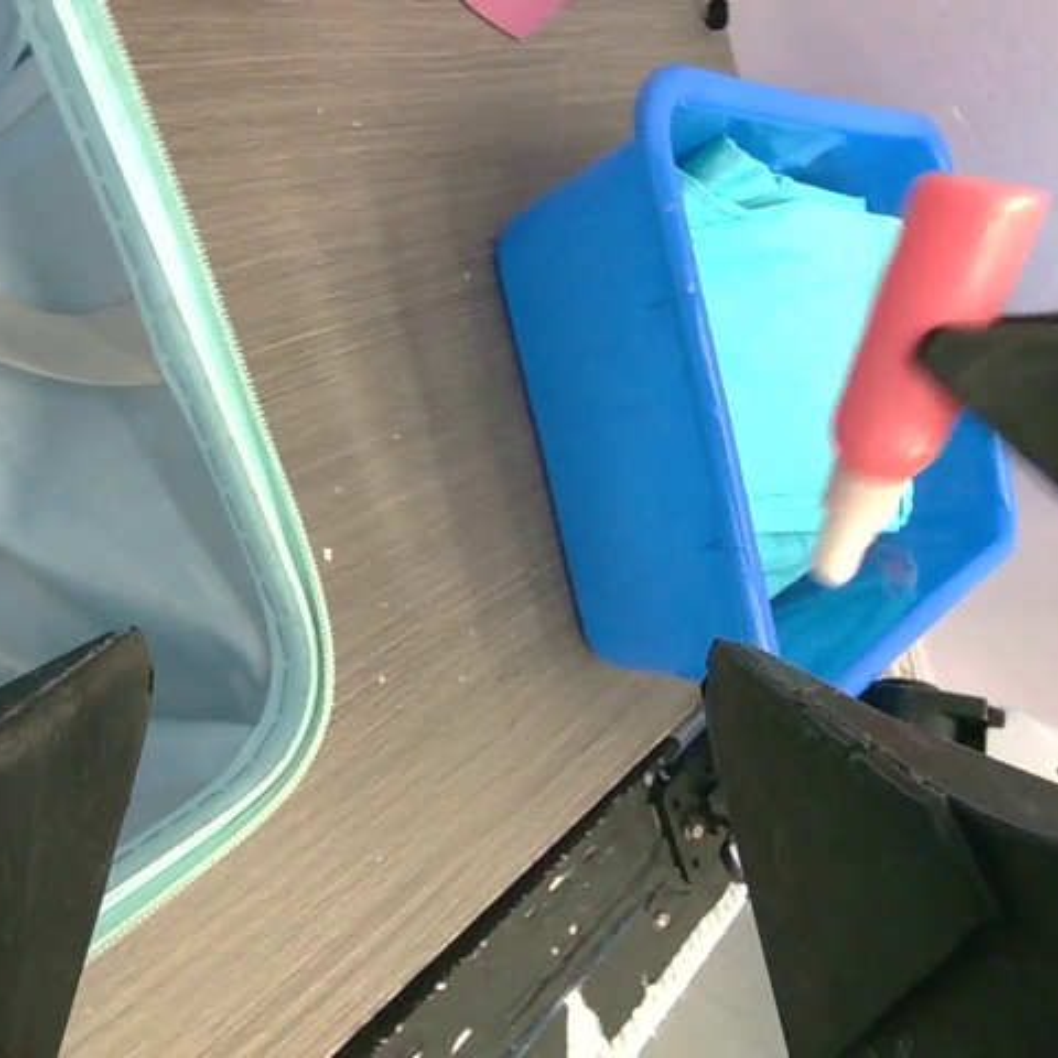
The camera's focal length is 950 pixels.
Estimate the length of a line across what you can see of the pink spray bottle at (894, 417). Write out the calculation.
Real size ≈ 12.7 cm
Endpoints: (830, 586), (986, 180)
Size in pixels = √((986 − 830)² + (586 − 180)²) = 435 px
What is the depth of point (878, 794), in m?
0.089
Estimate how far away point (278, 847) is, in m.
0.383
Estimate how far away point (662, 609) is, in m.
0.462
